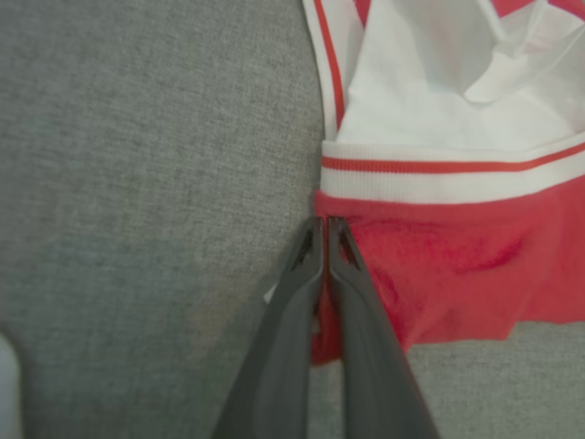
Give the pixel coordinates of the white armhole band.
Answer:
(463, 177)

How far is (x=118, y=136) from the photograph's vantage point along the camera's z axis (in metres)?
0.085

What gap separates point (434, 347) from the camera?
0.340ft

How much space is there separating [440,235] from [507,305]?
0.038m

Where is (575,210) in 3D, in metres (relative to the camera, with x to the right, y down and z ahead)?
(0.134, -0.004, 0.127)

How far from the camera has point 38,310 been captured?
75 millimetres

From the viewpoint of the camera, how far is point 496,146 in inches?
4.57

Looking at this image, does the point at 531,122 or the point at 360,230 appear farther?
the point at 531,122

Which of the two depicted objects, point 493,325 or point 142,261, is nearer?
point 142,261

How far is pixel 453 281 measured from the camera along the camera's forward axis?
0.102 metres

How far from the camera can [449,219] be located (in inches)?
3.98

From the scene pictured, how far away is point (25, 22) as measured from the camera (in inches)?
3.24

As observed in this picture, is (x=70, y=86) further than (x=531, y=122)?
No

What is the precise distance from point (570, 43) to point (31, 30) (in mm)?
194

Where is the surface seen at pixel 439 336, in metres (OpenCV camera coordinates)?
(0.052, 0.042, 0.102)

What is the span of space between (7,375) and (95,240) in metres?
0.033

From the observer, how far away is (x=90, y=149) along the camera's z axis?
0.082 m

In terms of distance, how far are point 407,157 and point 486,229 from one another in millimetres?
46
